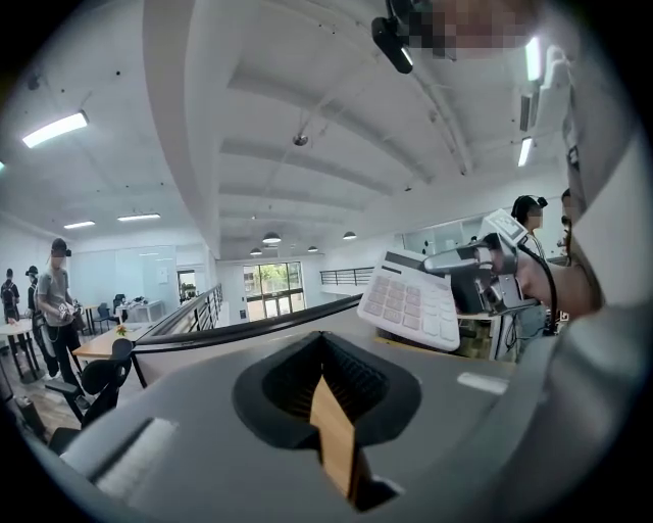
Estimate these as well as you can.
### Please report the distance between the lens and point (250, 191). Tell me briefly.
About 13.0 feet from the camera.

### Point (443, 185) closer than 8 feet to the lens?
no

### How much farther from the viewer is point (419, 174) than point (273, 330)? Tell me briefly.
It's 10.5 feet deeper.

